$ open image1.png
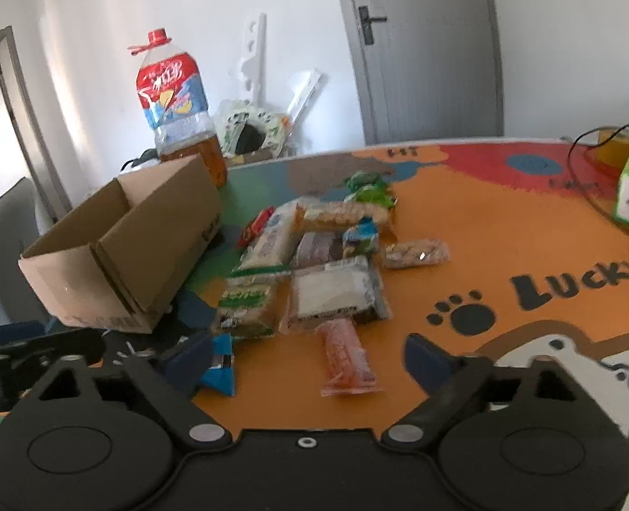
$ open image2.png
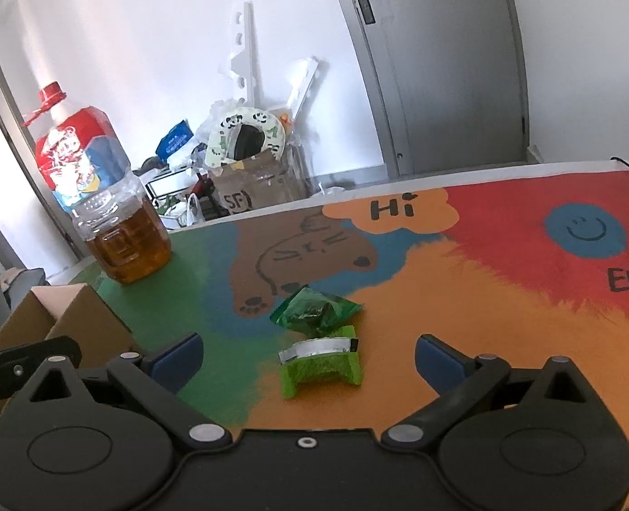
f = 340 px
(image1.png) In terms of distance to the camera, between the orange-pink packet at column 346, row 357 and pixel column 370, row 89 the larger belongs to pixel column 370, row 89.
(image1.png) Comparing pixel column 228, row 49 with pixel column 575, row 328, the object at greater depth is pixel column 228, row 49.
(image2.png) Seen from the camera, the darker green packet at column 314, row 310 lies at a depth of 25cm.
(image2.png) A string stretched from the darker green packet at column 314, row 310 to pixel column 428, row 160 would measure 177cm.
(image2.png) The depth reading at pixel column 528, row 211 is 30cm.
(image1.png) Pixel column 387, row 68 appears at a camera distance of 166cm.
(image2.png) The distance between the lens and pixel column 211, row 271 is 39cm.
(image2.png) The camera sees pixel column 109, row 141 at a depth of 35cm.
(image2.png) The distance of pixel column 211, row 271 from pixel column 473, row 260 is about 29cm.
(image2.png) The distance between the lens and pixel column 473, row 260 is 28cm.
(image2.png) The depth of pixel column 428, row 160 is 179cm.
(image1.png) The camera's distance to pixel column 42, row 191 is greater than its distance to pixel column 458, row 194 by 174cm.
